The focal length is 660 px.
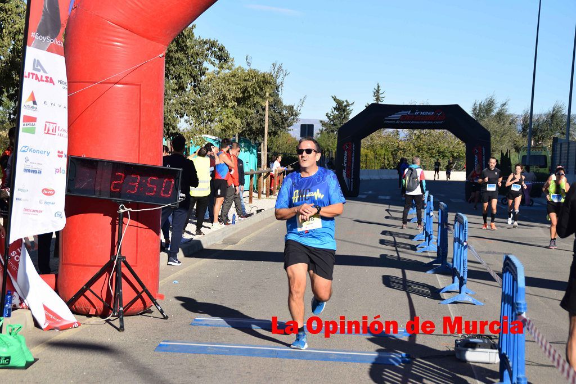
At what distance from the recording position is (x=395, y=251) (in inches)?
504

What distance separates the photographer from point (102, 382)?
484cm

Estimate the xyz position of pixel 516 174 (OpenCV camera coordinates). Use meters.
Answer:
(6.43, -0.49, 18.47)

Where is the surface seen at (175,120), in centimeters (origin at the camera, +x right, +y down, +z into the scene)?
(-434, -276, 2534)

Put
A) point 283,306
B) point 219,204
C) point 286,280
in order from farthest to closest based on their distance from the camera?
point 219,204 → point 286,280 → point 283,306

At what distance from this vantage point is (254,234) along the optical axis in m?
15.3

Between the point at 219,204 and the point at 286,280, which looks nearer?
the point at 286,280

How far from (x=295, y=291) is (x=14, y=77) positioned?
42.1ft

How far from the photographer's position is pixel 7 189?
28.8ft

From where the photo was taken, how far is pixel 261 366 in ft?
17.4

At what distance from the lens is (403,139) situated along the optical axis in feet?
250

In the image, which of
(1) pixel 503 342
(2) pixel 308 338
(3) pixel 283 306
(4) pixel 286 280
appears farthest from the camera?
(4) pixel 286 280

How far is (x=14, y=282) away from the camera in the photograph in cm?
633

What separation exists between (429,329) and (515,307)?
2.44 m

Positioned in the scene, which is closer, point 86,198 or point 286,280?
point 86,198

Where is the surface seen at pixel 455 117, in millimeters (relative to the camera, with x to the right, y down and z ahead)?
(8066, -3606, 31578)

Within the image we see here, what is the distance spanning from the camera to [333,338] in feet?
20.5

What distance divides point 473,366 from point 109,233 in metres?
3.75

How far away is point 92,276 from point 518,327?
168 inches

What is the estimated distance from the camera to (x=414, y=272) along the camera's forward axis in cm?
1020

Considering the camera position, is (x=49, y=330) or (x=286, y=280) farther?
(x=286, y=280)

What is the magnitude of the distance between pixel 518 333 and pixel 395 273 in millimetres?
5912

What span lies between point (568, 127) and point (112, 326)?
1357 inches
